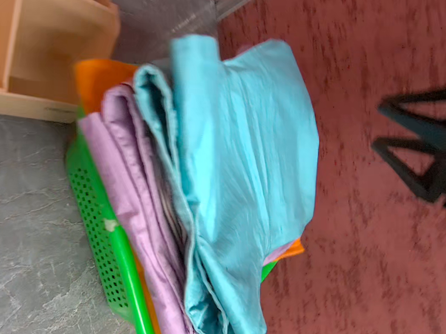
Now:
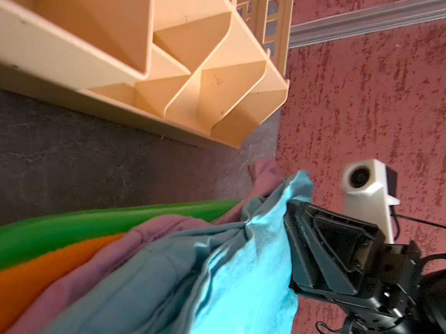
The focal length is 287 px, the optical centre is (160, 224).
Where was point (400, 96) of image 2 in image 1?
[354, 18]
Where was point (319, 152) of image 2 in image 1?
hidden
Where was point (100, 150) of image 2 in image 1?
out of view
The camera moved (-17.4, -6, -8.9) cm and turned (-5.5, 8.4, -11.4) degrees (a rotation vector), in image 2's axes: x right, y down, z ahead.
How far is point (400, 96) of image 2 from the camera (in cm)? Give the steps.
Match in image 1: (354, 18)
Lens distortion: small, but non-square pixels can throw off triangulation
Depth ≈ 58.2 cm
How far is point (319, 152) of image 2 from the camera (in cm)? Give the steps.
Match in image 1: hidden, so can't triangulate
Depth ≈ 67.0 cm
